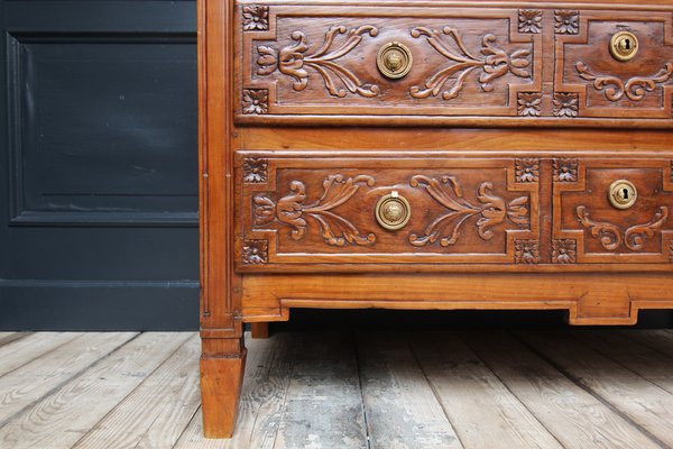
The camera sees the spot at pixel (480, 62) at a depth of 1106 mm.
A string stretched from the carved acanthus ornament at (320, 62) to the tapered leg at (221, 392) would measure 509 mm.
The actual distance between the spot at pixel (429, 231) and the spot at pixel (480, 62) is close to 267 mm.
The spot at pixel (270, 28) lies at roughly 1093 mm from the camera.
